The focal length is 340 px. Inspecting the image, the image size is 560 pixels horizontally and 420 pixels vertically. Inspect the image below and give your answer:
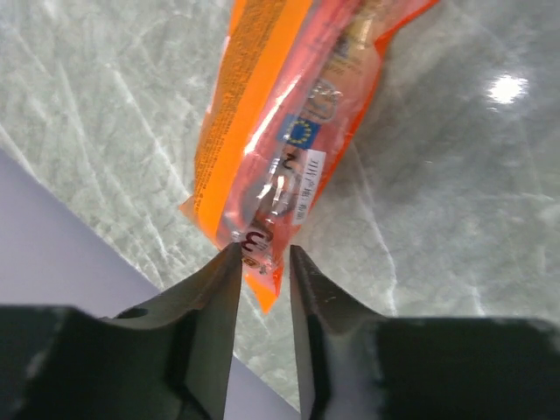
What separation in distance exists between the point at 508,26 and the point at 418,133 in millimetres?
46

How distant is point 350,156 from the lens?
162 mm

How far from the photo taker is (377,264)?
18.8 cm

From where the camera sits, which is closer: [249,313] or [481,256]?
[481,256]

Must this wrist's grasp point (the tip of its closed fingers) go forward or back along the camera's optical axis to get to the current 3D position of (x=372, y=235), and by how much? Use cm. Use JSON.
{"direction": "forward", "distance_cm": 3.1}

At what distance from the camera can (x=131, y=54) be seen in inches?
6.85

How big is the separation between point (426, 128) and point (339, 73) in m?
0.050

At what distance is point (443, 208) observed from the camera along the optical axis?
0.521 ft

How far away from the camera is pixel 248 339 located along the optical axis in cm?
26.9

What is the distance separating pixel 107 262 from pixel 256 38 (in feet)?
0.767

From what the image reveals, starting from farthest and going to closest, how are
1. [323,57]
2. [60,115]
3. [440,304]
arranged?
[60,115]
[440,304]
[323,57]

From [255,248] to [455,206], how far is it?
0.093 meters

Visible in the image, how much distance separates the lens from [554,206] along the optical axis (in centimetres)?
14.2

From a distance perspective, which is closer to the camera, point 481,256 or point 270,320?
point 481,256

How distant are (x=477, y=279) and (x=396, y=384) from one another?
0.554ft

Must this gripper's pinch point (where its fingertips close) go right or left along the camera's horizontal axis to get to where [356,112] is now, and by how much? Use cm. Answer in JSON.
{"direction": "right", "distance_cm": 3.5}

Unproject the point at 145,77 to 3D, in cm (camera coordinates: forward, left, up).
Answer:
(17.8, 7.0, 7.1)

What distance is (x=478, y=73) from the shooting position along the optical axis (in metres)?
0.127

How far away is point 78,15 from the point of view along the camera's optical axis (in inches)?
6.81

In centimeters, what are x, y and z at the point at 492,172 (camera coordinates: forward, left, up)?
(14.3, -9.0, 1.7)

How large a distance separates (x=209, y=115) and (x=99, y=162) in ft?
0.399

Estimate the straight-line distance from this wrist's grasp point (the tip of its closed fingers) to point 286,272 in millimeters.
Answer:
71

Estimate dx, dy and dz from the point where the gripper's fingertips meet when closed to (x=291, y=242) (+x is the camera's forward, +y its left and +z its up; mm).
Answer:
(52, -14, 0)

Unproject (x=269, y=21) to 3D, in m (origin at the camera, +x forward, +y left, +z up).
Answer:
(0.117, 0.003, 0.065)

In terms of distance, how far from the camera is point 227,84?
0.425ft

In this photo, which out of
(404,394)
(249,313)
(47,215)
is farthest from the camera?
(47,215)

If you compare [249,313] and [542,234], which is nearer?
[542,234]
